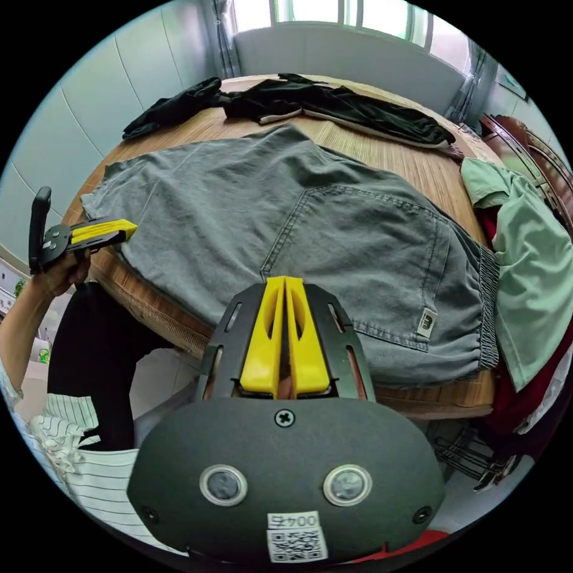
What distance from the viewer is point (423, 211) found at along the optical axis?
0.661 feet

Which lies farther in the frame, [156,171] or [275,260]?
[156,171]

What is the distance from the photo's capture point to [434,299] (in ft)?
0.582

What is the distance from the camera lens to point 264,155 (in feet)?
0.917

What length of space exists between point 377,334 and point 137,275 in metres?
0.362

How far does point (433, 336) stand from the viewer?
6.55 inches

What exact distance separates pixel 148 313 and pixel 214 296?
0.425 feet

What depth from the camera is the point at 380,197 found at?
23.2 cm

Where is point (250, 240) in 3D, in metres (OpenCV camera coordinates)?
(-0.048, -0.061, 0.221)

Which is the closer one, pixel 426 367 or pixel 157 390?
pixel 426 367

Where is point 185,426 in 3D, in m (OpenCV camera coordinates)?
(-0.033, 0.046, 0.039)

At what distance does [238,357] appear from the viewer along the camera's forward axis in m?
0.068

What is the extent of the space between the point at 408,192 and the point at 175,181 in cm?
44.9

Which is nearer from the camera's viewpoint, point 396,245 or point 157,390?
point 396,245

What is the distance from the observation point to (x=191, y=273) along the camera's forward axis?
0.213 meters

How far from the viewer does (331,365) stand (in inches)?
2.56

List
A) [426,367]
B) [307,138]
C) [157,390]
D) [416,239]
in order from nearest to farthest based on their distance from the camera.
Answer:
[426,367] → [416,239] → [307,138] → [157,390]

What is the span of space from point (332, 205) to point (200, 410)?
0.268 m

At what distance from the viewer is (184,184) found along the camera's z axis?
0.895ft

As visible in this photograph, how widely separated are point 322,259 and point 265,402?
18.3cm

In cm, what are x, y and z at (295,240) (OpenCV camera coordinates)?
(1.1, -6.0, 21.8)

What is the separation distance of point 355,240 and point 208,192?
26.2 cm

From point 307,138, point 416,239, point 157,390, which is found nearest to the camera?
point 416,239
